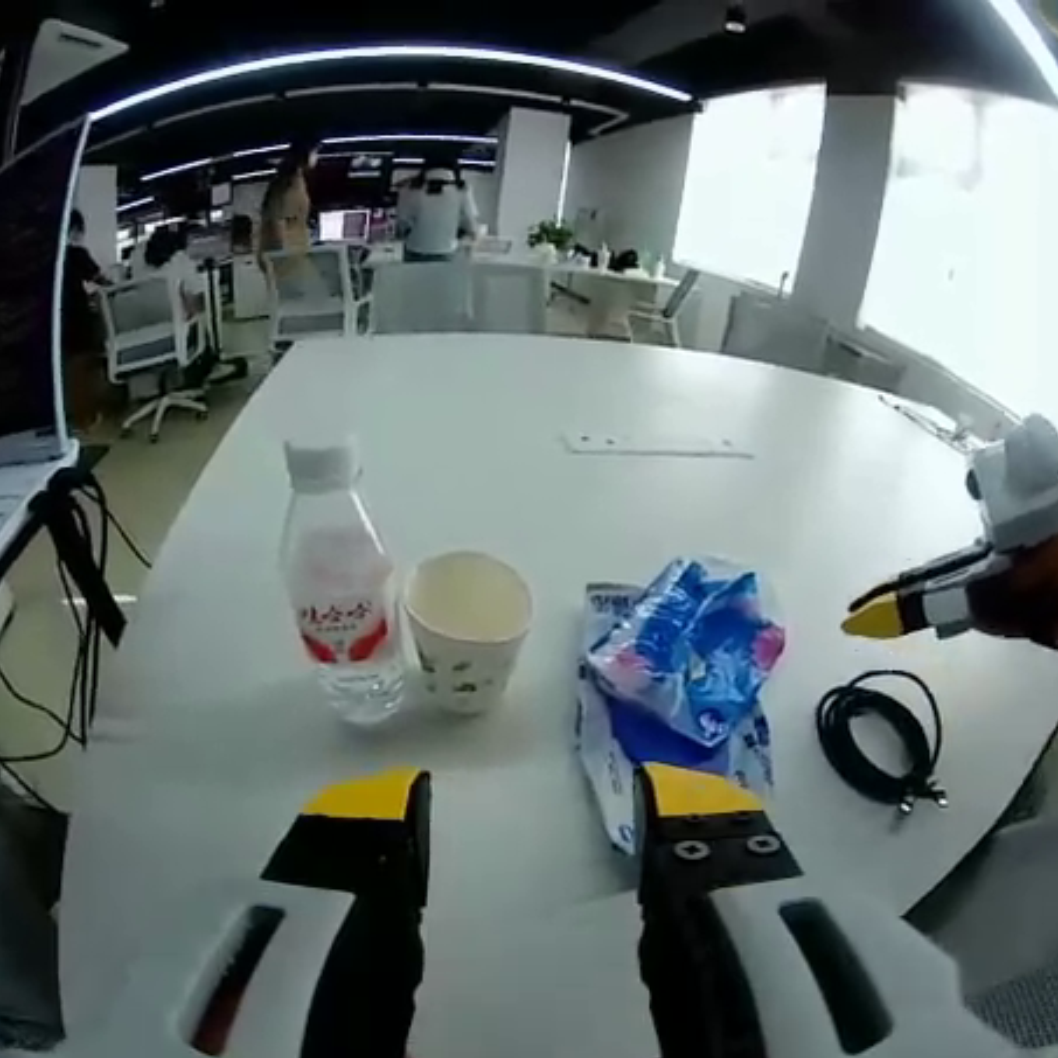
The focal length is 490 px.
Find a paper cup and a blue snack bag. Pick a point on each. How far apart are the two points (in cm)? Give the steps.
Paper cup: pixel (468, 606), depth ≈ 28.8 cm
Blue snack bag: pixel (687, 659), depth ≈ 30.4 cm
Offset across the image ≈ 14.3 cm
Depth offset = 30.4 − 28.8 = 1.6 cm
Distance = √(offset across the image² + depth offset²) = √(14.3² + 1.6²) = 14.4 cm
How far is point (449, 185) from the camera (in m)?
2.107
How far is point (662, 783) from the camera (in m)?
0.102
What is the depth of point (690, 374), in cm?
97.1
